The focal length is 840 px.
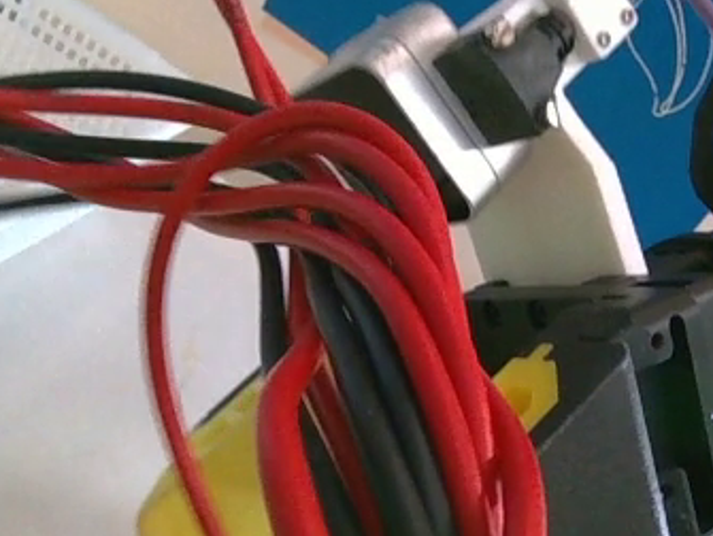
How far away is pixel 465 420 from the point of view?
0.075 meters

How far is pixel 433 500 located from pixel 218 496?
0.133 metres

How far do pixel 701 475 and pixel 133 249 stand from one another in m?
0.542

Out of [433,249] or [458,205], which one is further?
[458,205]

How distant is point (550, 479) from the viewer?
0.389ft

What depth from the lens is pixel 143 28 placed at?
818 mm

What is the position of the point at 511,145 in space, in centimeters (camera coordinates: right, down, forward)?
(3.2, -2.5, 17.3)

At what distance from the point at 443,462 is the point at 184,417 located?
48.2 centimetres

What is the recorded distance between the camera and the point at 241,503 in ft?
0.640

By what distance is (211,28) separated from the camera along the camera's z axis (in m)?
0.789

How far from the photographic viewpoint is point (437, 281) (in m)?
0.082

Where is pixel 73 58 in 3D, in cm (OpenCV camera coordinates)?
(-20.8, -15.5, 65.2)

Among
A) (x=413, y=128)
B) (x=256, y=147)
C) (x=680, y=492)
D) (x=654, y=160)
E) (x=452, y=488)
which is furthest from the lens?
(x=654, y=160)

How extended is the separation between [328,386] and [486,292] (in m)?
0.114

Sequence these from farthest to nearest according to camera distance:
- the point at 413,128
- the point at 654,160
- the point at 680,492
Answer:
the point at 654,160, the point at 413,128, the point at 680,492

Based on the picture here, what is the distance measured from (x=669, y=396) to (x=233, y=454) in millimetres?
101

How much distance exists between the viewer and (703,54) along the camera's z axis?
62.0cm

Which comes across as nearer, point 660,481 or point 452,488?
point 452,488

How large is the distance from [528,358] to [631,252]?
0.156 feet

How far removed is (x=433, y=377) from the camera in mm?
76

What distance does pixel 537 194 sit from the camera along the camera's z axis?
18.2 centimetres

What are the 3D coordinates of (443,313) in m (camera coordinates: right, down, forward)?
(0.009, 0.004, 0.081)

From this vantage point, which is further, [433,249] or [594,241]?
[594,241]
